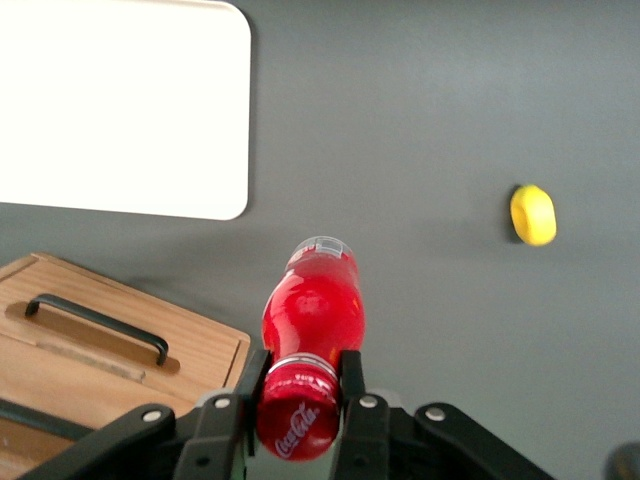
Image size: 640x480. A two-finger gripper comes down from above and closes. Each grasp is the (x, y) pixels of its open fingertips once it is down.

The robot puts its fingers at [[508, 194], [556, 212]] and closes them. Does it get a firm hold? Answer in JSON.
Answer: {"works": true}

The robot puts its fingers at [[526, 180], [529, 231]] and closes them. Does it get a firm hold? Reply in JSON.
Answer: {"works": false, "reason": "finger_hits_object"}

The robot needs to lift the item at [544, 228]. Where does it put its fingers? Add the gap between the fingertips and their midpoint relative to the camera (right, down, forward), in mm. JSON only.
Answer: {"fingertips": [[502, 213], [556, 206]], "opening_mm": 75, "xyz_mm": [279, -41, 522]}

